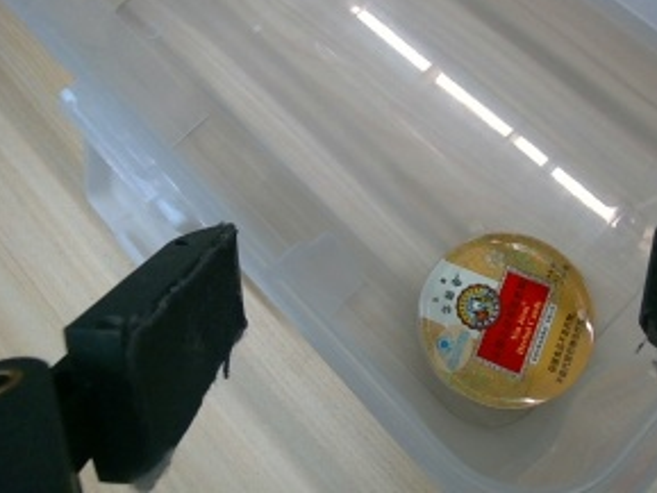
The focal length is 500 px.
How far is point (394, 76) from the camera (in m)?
0.257
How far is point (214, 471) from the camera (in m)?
0.213
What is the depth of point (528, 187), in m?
0.237
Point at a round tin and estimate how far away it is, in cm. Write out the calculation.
Pixel: (505, 301)
Opposite edges: (505, 235), (505, 407)
Apparent span = 407 - 235 = 172 px
Physical span ≈ 6.7 cm
Distance = focal length · physical span / apparent span = 500 · 6.7 / 172 = 19.5 cm
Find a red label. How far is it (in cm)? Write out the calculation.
Pixel: (508, 337)
Opposite edges: (498, 364), (529, 280)
Apparent span = √((529 - 498)² + (364 - 280)²) = 90 px
Physical span ≈ 3.4 cm
Distance = focal length · physical span / apparent span = 500 · 3.4 / 90 = 18.9 cm
